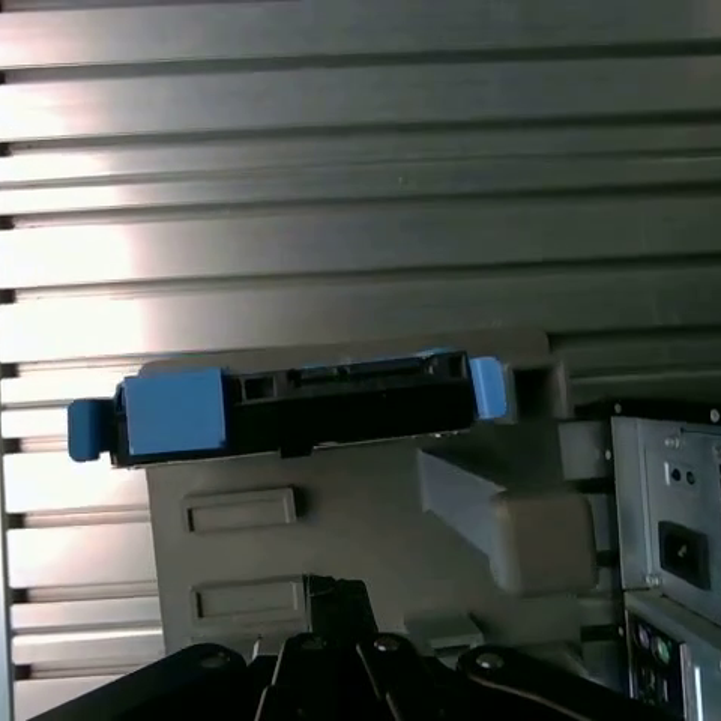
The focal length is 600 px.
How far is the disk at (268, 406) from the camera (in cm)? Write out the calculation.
Actual size ≈ 11.3 cm
Endpoints: (68, 418), (505, 393)
Size in pixels = √((505 - 68)² + (418 - 393)²) = 438 px
Distance = focal length · actual size / size in pixels = 600 · 11.3 / 438 = 15.5 cm
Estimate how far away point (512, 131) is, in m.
0.322
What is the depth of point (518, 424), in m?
0.313
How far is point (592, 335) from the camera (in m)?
0.321
